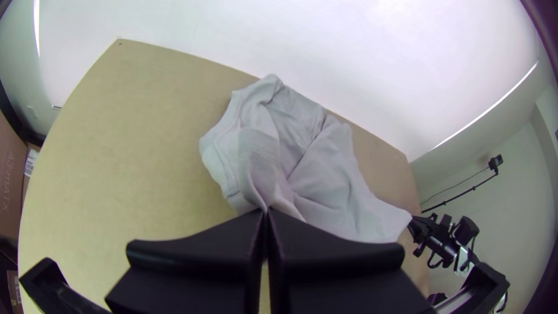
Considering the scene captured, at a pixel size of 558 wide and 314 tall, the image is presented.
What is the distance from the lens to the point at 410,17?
0.316 m

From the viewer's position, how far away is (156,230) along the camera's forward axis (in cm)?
23.8

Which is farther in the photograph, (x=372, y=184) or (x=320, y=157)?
(x=372, y=184)

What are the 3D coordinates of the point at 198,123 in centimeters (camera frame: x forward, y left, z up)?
(35.0, 12.4, 6.6)

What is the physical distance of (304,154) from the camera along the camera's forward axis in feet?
1.329

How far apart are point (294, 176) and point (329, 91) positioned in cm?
33.6

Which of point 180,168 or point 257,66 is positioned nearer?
point 180,168

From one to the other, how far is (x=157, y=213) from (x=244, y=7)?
43.4 centimetres

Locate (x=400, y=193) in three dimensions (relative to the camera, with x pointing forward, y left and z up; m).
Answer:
(0.634, -0.508, -0.129)

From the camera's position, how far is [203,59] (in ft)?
1.425

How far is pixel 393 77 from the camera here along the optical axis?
19.73 inches

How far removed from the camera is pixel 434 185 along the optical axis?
1294 millimetres

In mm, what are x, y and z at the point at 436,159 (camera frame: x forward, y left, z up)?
(916, -1061, -2)

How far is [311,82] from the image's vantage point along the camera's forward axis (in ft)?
1.762

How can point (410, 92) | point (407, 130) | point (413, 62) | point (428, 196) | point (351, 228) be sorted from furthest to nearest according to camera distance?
1. point (428, 196)
2. point (407, 130)
3. point (410, 92)
4. point (413, 62)
5. point (351, 228)

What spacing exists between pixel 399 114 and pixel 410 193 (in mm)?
336

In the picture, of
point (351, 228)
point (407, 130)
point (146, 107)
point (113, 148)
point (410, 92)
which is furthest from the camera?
point (407, 130)

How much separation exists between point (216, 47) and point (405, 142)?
2.998ft

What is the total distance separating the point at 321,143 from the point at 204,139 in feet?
0.842

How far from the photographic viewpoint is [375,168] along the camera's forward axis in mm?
598

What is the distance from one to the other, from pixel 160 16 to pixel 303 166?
474 millimetres

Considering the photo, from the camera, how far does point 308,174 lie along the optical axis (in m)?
0.389

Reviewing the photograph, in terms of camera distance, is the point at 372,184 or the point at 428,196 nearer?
the point at 372,184
